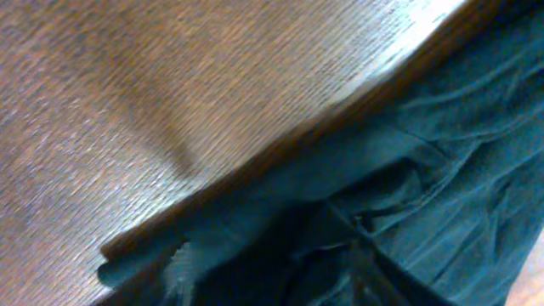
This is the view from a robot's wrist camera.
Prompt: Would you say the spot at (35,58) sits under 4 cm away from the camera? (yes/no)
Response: no

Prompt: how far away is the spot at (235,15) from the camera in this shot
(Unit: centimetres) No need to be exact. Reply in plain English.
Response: The camera is separated from the spot at (235,15) by 9 cm.

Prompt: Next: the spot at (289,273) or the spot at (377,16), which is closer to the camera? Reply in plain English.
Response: Between the spot at (289,273) and the spot at (377,16), the lens is nearest to the spot at (377,16).

